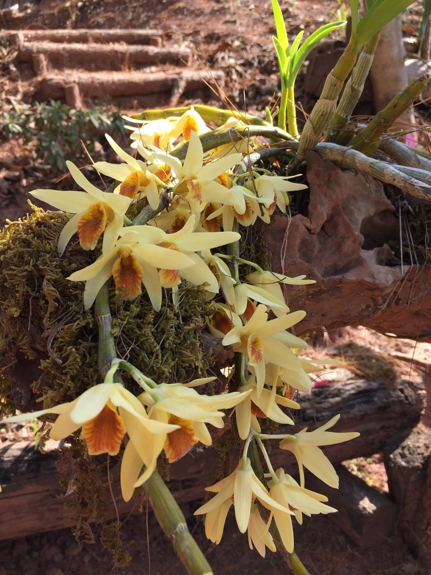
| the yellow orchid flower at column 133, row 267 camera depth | 13.0 inches. |
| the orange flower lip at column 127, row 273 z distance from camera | 13.0 inches. |
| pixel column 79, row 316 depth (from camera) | 13.3 inches. |
